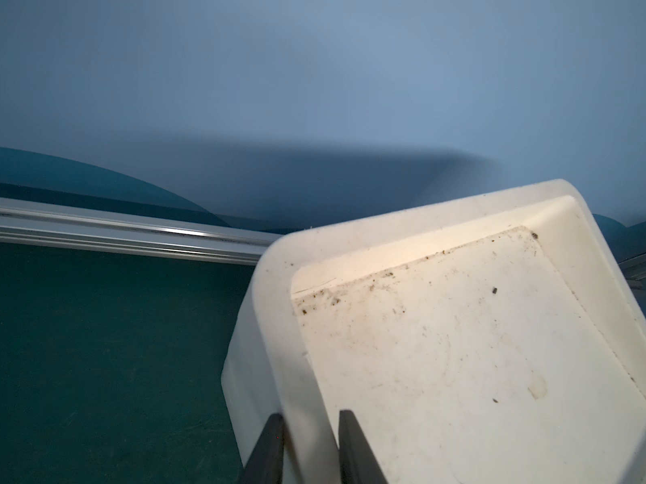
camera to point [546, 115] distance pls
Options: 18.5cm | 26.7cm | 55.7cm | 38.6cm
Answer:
26.7cm
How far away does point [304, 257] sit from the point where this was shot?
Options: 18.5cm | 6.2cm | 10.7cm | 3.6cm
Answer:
10.7cm
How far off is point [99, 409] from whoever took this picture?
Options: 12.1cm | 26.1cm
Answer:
26.1cm
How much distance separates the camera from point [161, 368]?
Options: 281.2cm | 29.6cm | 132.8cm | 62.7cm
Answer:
29.6cm
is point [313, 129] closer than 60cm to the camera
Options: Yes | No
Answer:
Yes
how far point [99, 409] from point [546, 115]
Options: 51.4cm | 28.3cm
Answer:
51.4cm
